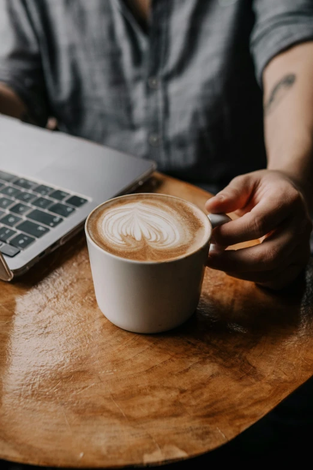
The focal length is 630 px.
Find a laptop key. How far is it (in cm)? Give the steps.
Position in the image: (44, 218)
Edges: (28, 213), (60, 222)
Size in the image = √((60 - 28)² + (222 - 213)²) = 33 px
Physical size ≈ 2.8 cm
Depth = focal length × physical size / size in the image = 630 × 2.8 / 33 = 53.5 cm
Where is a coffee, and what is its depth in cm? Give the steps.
Position in the image: (149, 227)
Edges: (87, 225), (210, 228)
Size in the image = √((210 - 87)² + (228 - 225)²) = 123 px
Physical size ≈ 8.7 cm
Depth = focal length × physical size / size in the image = 630 × 8.7 / 123 = 44.6 cm
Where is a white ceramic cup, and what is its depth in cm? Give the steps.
Position in the image: (150, 284)
Edges: (97, 301), (230, 219)
Size in the image = √((230 - 97)² + (301 - 219)²) = 156 px
Physical size ≈ 10.5 cm
Depth = focal length × physical size / size in the image = 630 × 10.5 / 156 = 42.4 cm
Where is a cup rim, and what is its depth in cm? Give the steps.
Position in the image: (148, 262)
Edges: (84, 228), (211, 232)
Size in the image = √((211 - 84)² + (232 - 228)²) = 127 px
Physical size ≈ 8.6 cm
Depth = focal length × physical size / size in the image = 630 × 8.6 / 127 = 42.7 cm
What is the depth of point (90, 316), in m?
0.453
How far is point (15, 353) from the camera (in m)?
0.420
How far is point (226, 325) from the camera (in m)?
0.449
